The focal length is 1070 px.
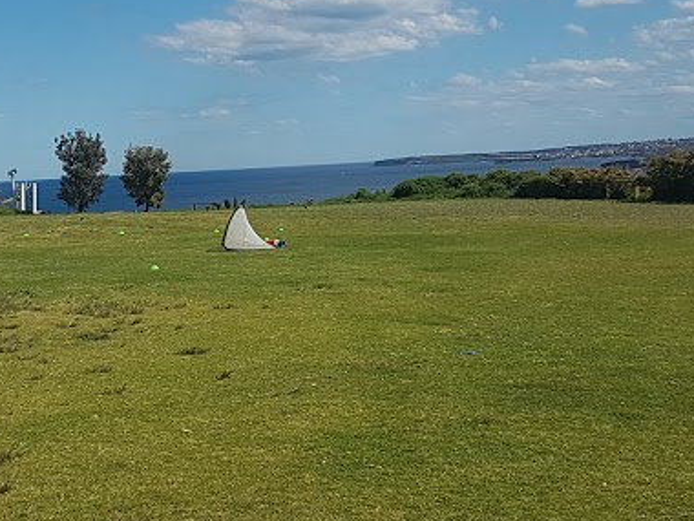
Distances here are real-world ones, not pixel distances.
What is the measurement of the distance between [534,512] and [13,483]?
127 inches

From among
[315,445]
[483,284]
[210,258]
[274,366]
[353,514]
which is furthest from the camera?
[210,258]

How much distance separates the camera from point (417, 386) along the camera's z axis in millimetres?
9564

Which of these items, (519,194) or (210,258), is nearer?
(210,258)

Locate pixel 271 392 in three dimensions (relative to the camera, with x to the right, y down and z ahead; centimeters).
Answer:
(-68, 114, 942)

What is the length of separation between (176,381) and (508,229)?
18.7 metres

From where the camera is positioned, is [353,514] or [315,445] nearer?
[353,514]

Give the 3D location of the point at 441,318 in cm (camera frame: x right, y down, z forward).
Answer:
(110, 69, 1333)

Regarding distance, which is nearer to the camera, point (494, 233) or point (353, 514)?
point (353, 514)

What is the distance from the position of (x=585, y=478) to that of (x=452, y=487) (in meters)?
0.84

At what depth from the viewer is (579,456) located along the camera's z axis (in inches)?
291

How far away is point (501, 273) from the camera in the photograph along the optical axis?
18.1 meters

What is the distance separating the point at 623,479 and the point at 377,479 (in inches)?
58.5

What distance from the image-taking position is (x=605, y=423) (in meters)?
8.25

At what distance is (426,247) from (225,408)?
48.5 feet

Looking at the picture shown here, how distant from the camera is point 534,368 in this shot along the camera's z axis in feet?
33.5

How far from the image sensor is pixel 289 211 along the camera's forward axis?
130 ft

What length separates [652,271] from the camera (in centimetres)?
1795

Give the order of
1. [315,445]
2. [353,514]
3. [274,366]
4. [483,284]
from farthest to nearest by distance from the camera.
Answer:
[483,284]
[274,366]
[315,445]
[353,514]

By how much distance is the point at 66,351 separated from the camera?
1155 cm

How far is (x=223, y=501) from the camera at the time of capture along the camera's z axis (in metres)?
6.46

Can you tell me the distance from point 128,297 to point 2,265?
650cm

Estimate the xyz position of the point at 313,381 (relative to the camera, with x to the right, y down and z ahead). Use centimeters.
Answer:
(-33, 109, 989)
